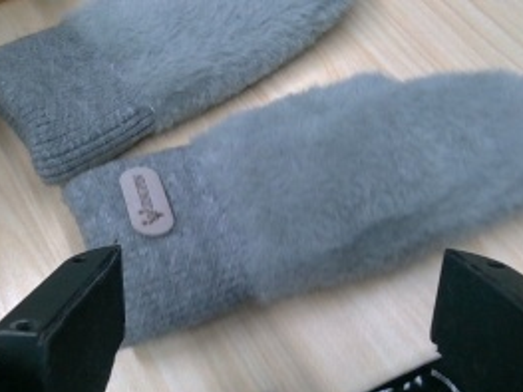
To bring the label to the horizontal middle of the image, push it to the right.
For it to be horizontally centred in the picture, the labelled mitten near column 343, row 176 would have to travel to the left.
